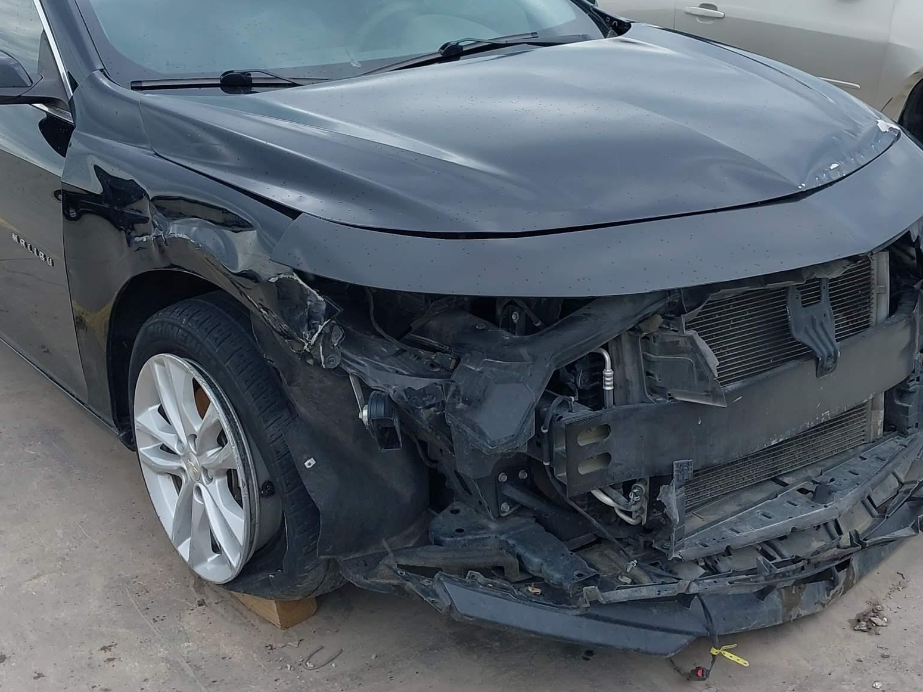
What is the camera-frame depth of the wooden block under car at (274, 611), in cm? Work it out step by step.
Opposite edges: (232, 596), (317, 601)
True size across the line of sight ≈ 21.0 cm
Size in the image = √((317 - 232)² + (601 - 596)²) = 85 px
Focal length ≈ 1210 px
Distance = focal length · true size / size in the image = 1210 · 21.0 / 85 = 298.9 cm
